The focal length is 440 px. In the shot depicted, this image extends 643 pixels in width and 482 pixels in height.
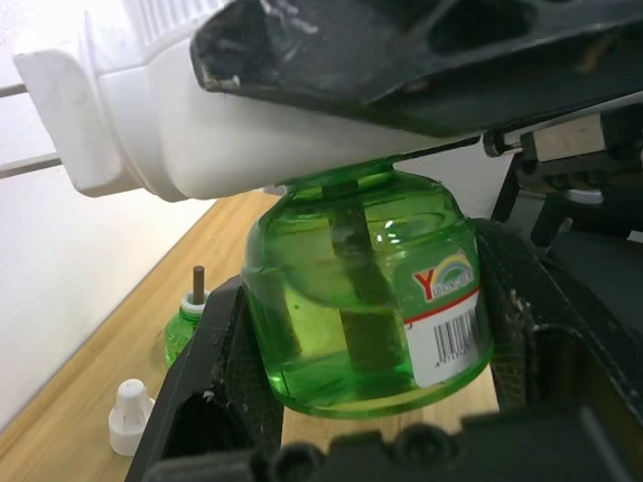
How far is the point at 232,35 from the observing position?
60 millimetres

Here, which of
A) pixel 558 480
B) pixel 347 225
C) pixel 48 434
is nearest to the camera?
pixel 558 480

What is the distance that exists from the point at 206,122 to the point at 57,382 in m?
0.33

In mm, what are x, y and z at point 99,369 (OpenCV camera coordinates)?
(-168, 97, 335)

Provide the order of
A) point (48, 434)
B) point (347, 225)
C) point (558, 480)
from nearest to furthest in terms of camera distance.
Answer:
point (558, 480) → point (347, 225) → point (48, 434)

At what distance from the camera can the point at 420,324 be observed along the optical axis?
0.222 feet

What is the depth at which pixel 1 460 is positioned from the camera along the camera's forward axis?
0.888 ft

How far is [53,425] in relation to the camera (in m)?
0.29

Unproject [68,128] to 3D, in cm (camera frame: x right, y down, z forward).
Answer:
(-3.7, -1.6, 6.4)

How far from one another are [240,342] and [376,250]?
0.03 meters

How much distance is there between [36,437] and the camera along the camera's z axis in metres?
0.29

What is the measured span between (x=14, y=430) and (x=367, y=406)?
31.4 centimetres

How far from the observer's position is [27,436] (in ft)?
0.94

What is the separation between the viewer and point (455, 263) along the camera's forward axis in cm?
6.9

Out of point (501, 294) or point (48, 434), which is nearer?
point (501, 294)

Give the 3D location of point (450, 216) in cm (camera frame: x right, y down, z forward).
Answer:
(2.1, -0.4, 7.2)

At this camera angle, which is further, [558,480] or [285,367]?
[285,367]

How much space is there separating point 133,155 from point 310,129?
25 mm

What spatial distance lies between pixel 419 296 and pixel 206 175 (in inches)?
1.42

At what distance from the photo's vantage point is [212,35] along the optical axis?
6.0 centimetres

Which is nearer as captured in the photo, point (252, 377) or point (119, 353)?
point (252, 377)

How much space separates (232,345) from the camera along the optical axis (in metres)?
0.07
